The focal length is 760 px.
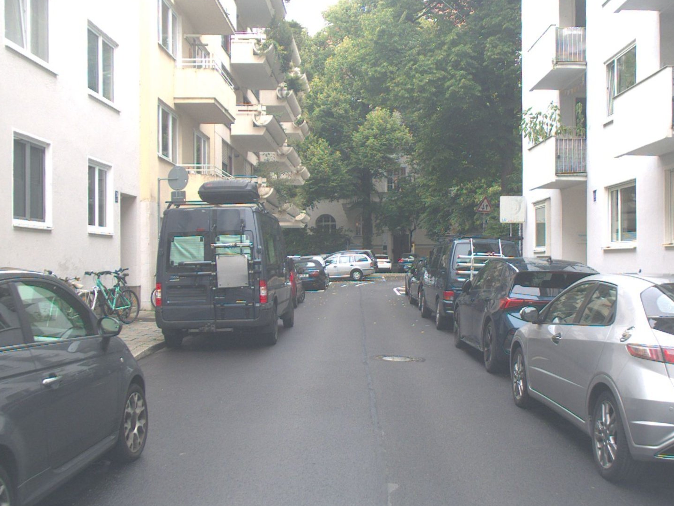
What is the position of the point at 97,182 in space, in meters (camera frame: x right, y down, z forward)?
(-5.14, -1.45, 16.53)

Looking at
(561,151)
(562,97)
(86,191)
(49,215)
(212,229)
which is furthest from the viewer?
(562,97)

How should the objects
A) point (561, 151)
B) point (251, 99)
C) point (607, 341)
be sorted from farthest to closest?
point (251, 99), point (561, 151), point (607, 341)

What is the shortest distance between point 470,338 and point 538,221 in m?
12.4

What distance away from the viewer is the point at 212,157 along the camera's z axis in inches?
1067

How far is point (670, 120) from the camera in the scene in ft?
38.3

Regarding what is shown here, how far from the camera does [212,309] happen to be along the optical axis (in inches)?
501

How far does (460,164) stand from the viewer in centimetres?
3393

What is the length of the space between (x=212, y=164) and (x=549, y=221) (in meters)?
12.1

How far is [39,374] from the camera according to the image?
14.4ft

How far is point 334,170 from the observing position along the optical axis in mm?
57900

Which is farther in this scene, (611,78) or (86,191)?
(611,78)

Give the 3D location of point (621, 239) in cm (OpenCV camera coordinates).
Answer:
(629, -28, 1648)

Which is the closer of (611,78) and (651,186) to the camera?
(651,186)

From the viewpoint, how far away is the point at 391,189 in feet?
196

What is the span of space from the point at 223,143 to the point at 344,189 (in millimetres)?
29687

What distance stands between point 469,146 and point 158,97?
745 inches

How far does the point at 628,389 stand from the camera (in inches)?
201

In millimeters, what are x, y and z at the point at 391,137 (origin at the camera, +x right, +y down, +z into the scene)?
(4087, -8164, 56016)

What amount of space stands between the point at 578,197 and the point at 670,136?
29.7 ft

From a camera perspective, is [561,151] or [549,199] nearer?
[561,151]

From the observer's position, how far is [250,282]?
12.6 m

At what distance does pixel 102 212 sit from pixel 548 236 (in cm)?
1232
